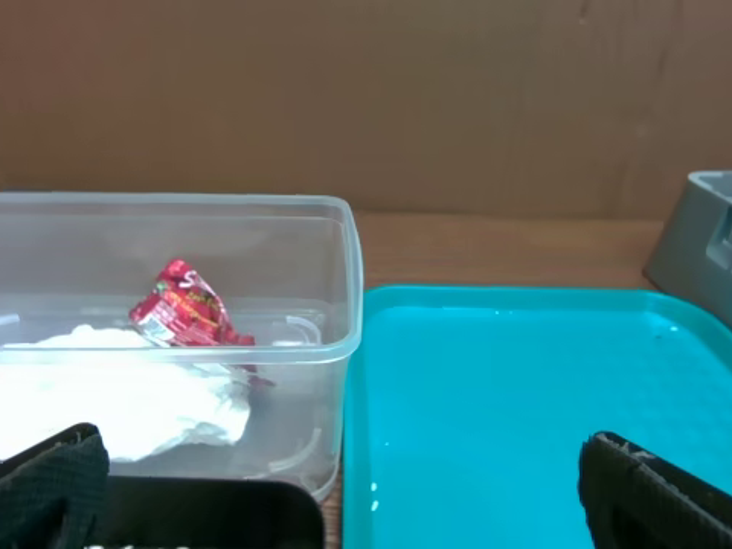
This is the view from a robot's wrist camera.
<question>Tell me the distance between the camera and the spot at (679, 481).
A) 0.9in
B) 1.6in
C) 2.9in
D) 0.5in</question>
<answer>C)</answer>
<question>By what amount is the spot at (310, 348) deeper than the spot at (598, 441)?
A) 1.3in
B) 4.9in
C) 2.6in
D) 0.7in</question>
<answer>B)</answer>
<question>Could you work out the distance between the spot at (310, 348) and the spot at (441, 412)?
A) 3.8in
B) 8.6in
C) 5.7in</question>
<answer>C)</answer>
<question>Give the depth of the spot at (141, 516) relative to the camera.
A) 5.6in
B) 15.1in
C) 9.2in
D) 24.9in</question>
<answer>C)</answer>
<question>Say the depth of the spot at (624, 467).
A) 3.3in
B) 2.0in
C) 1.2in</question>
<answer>A)</answer>
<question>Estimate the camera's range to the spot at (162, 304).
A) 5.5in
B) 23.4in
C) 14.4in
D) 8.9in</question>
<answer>C)</answer>
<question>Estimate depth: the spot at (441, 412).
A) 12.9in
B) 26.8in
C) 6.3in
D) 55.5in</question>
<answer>A)</answer>
